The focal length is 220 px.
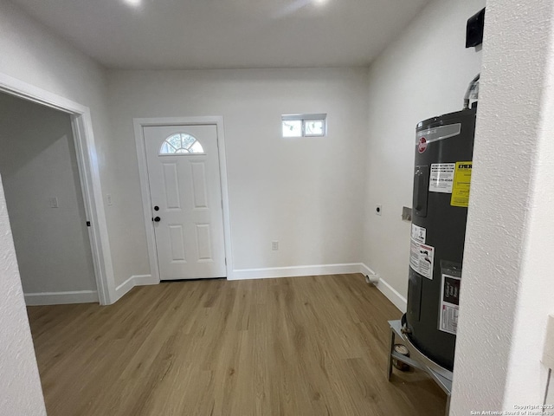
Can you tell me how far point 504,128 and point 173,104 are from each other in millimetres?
2858

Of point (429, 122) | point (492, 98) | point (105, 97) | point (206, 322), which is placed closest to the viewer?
point (492, 98)

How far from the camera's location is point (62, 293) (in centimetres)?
239

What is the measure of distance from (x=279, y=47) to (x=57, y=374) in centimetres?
318

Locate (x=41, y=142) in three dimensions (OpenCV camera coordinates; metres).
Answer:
(-2.32, -0.65, 2.17)

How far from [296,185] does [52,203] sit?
261 cm

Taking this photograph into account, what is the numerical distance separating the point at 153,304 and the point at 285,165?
2129 mm

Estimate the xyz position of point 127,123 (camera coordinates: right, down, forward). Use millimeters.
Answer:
(-1725, -975, 2539)

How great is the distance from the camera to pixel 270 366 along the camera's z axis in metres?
1.53

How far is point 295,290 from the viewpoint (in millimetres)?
2527

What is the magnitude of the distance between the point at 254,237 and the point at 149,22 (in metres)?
2.25

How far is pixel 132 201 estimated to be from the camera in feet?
8.68

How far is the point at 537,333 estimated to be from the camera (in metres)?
0.43

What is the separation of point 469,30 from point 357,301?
226 cm

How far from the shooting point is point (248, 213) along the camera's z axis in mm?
2752

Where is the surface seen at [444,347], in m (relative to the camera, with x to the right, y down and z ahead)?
(0.78, 0.64, 1.02)

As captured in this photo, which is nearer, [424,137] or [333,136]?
[424,137]

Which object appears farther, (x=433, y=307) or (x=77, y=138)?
(x=77, y=138)

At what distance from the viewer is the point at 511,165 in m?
0.43

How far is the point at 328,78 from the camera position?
2.57 meters

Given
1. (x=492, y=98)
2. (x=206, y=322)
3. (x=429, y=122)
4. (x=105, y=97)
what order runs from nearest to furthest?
(x=492, y=98) → (x=429, y=122) → (x=206, y=322) → (x=105, y=97)

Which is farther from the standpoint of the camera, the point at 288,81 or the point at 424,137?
the point at 288,81

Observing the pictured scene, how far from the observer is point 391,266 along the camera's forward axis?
88.3 inches
